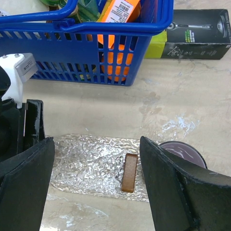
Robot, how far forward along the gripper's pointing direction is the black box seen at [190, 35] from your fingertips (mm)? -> around 313 mm
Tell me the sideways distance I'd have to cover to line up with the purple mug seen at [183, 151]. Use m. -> right by 0.134 m
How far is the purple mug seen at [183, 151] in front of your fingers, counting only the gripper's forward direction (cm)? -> around 6.6 cm
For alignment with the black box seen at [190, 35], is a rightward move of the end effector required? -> yep
